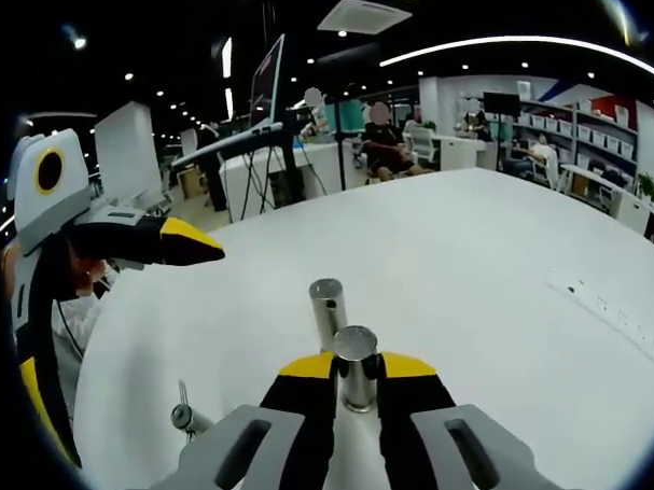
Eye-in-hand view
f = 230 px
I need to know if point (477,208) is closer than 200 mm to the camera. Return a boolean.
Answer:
false
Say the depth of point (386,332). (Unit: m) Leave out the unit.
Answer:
0.167
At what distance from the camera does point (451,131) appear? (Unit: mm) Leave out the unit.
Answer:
4679
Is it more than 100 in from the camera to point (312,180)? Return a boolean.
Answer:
false
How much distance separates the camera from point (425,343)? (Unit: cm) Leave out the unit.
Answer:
15.0
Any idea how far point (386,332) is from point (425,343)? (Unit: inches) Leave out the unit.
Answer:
1.3
